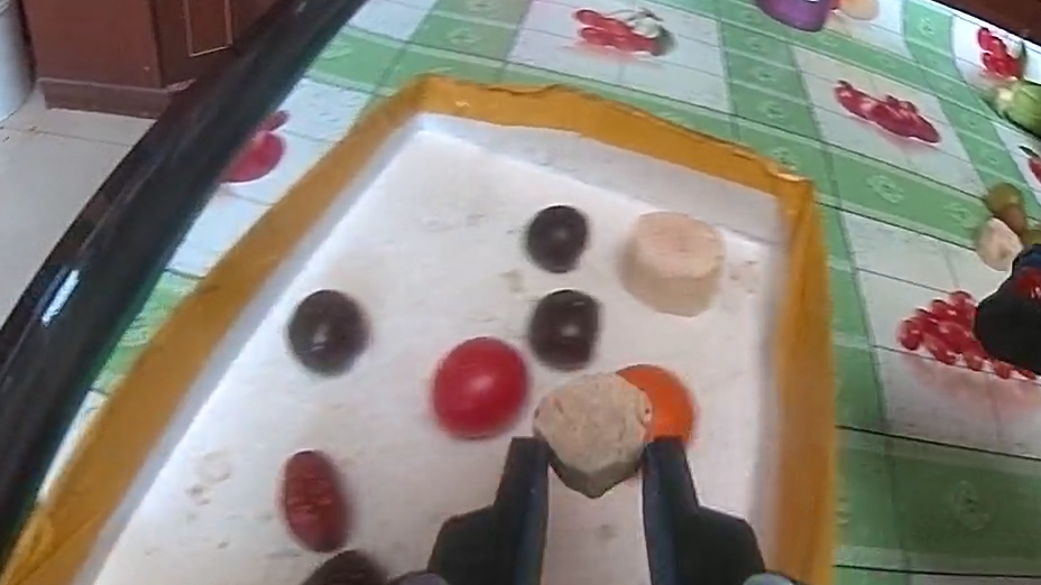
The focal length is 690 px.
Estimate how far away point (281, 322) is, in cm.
22.6
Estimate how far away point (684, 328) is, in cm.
26.9
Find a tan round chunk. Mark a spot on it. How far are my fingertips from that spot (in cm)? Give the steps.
Where the fingertips would meet: at (590, 459), depth ≈ 13.1 cm
Tan round chunk: at (672, 265), depth ≈ 25.5 cm
Ahead = object depth - fingertip depth = 25.5 - 13.1 = 12.4 cm
Right of the fingertips ≈ 3.0 cm
Down from the fingertips ≈ -4.1 cm
Total distance = sqrt(ahead^2 + right^2 + down^2) = sqrt(12.4^2 + 3.0^2 + (-4.1)^2) = 13.4 cm
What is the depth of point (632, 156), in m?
0.301
